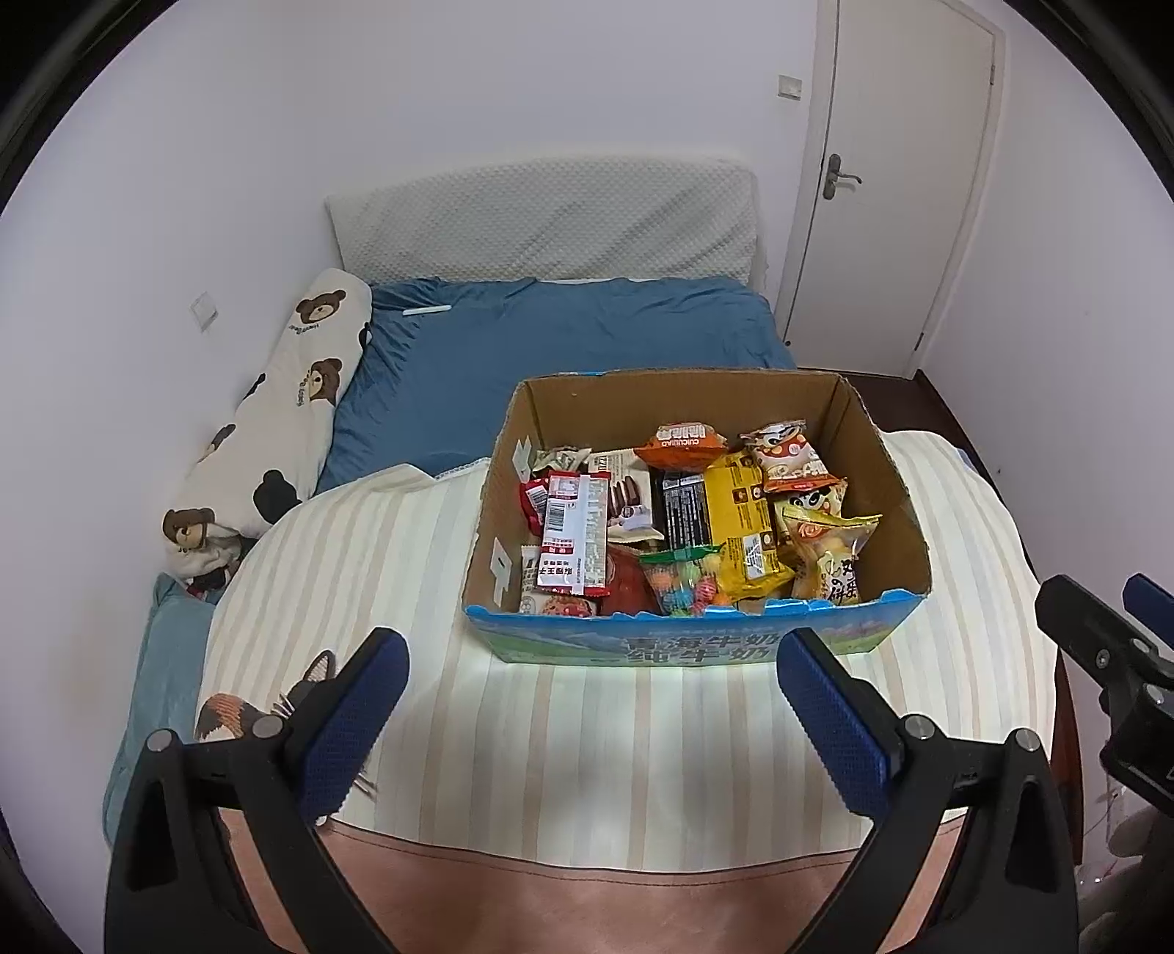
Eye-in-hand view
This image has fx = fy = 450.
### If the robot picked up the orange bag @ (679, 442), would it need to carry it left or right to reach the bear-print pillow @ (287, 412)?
Left.

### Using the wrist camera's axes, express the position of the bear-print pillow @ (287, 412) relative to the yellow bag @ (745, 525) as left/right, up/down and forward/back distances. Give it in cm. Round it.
Left: 82 cm, up: 23 cm, forward: 52 cm.

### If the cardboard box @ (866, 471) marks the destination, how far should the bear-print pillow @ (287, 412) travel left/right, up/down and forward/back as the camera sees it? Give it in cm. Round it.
Right: 93 cm, down: 18 cm, back: 54 cm.

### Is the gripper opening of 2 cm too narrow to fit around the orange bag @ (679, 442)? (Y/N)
Y.

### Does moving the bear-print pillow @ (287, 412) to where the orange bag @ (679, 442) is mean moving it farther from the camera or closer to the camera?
Closer.

